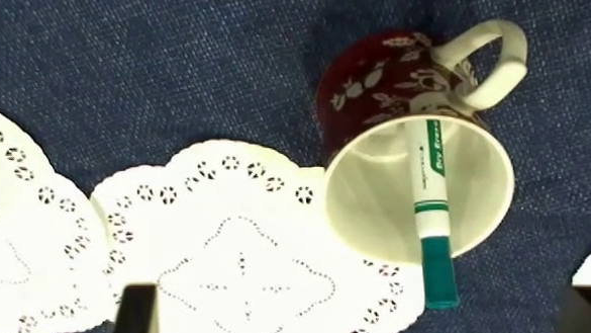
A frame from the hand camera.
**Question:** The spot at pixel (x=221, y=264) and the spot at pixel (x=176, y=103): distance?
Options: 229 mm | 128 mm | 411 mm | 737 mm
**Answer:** 128 mm

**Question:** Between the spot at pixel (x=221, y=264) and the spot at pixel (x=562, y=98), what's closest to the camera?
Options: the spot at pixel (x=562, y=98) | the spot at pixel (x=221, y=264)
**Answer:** the spot at pixel (x=562, y=98)

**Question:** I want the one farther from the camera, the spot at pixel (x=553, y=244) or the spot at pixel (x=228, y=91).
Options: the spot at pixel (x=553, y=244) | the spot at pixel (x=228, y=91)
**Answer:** the spot at pixel (x=553, y=244)

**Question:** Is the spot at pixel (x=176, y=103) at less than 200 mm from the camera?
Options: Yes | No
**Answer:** No

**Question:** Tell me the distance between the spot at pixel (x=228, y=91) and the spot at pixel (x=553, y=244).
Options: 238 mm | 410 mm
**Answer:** 238 mm

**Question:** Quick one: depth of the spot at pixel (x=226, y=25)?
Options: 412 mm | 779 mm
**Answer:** 412 mm

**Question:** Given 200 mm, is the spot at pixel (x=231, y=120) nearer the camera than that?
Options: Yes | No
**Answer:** No

